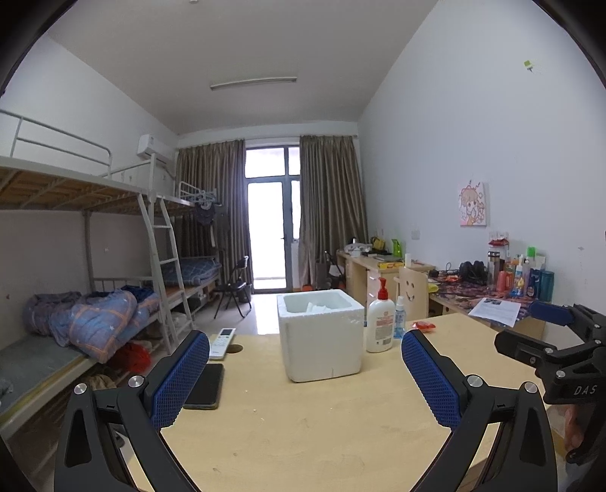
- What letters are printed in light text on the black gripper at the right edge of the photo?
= The letters "DAS" are printed on it.
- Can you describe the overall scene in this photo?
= This looks like a dorm room with metal bunk beds along the left wall and cluttered desks along the right. A light wooden table in the foreground holds several everyday items, and black gripper parts with blue pads reach in from the bottom. At the far end, dark curtains hang on both sides of a bright glass door.
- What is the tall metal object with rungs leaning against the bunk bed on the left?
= It is a ladder for reaching the upper bunk.
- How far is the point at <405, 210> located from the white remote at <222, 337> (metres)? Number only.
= 2.4
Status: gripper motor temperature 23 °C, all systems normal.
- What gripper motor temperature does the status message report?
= The reported gripper motor temperature is 23 °C.
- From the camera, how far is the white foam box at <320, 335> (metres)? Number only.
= 0.4
